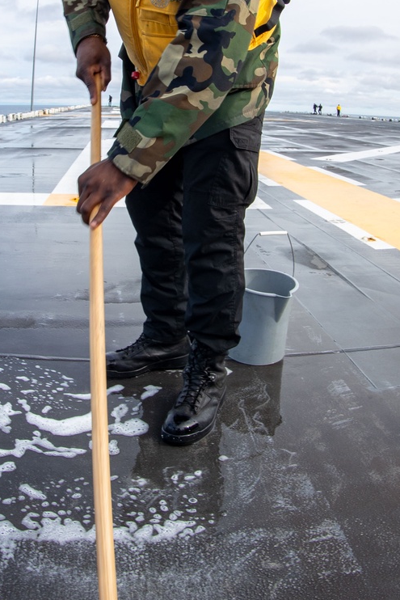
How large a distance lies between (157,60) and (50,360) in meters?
1.24

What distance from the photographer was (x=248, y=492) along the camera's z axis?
1916mm

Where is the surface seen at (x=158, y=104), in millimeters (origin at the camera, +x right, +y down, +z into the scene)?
(-114, -540, 1760)

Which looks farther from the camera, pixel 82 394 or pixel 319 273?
pixel 319 273

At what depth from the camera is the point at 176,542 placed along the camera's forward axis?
1.70 metres

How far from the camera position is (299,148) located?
11635mm

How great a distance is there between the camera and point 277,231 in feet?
16.0

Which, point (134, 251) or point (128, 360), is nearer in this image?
point (128, 360)

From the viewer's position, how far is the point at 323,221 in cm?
535

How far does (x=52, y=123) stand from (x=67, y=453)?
18695 millimetres

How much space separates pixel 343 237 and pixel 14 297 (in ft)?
8.49

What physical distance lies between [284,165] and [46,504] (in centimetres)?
767

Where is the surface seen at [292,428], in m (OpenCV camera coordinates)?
(0.30, 0.41, 2.25)

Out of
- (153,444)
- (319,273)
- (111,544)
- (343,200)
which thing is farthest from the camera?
(343,200)

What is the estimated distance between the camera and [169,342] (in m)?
2.69

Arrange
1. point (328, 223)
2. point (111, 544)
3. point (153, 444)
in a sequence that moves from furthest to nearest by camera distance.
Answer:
point (328, 223)
point (153, 444)
point (111, 544)

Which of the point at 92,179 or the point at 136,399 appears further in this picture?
the point at 136,399

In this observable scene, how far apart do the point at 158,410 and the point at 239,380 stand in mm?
379

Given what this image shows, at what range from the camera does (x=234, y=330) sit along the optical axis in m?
2.38

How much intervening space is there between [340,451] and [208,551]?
63 cm

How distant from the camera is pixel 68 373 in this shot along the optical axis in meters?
2.51

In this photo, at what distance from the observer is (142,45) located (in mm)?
2112

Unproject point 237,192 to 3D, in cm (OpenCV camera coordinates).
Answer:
(13, -37, 220)
